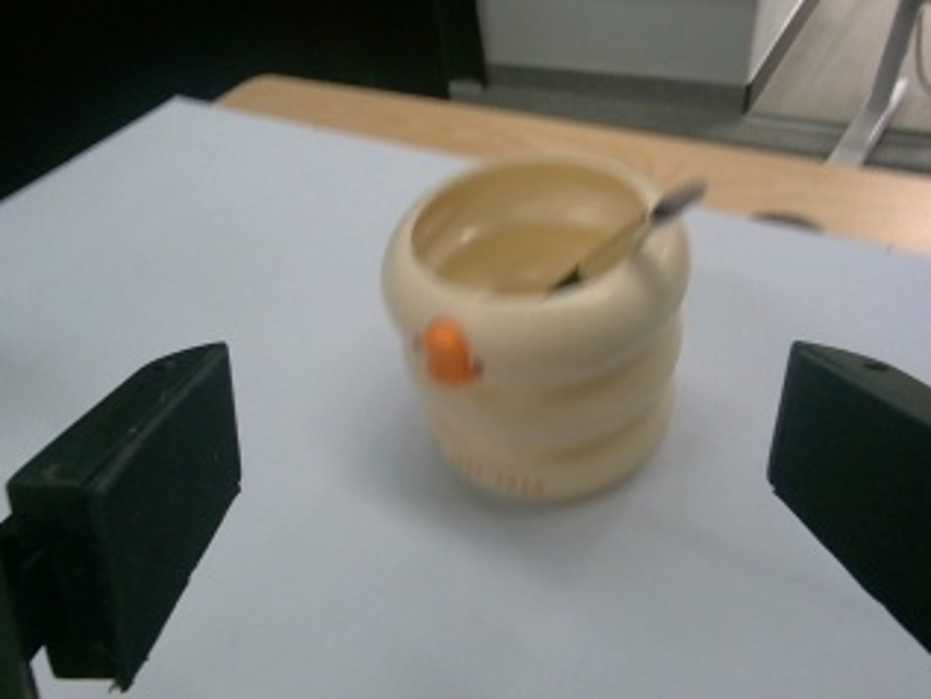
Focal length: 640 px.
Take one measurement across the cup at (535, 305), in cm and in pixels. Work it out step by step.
Actual span ≈ 12.8 cm
Edge pixels: (535, 157), (535, 500)
Apparent span = 500 - 157 = 343 px
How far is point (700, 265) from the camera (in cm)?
32.1
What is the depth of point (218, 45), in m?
1.312
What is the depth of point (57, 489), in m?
0.061
